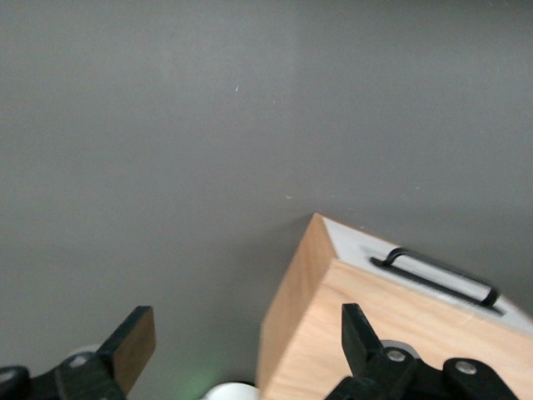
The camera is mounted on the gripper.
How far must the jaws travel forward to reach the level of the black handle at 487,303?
27.8 centimeters ahead.
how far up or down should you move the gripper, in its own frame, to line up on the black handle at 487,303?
The gripper should go 10.3 centimeters down.
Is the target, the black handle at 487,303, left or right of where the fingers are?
Easy: right.
